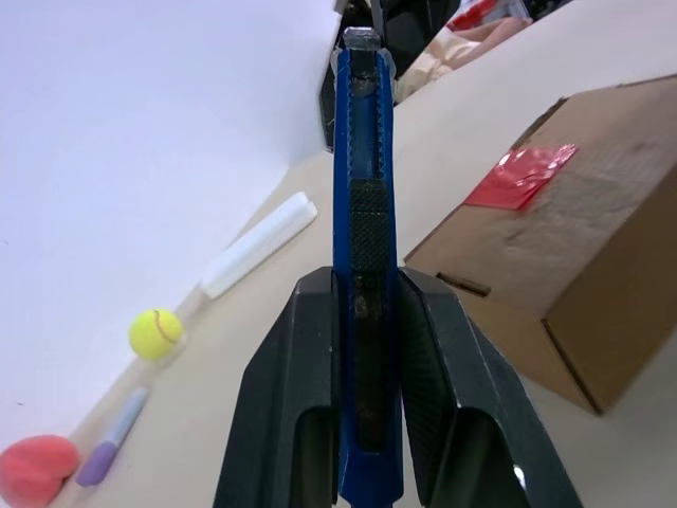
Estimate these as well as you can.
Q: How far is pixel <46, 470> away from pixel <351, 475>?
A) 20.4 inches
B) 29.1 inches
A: A
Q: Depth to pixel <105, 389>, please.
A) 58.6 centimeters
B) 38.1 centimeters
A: A
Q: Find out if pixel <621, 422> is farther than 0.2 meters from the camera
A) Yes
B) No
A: B
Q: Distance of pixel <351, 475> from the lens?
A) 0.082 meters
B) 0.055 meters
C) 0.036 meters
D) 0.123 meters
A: A
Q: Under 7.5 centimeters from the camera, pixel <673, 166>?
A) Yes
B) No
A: B
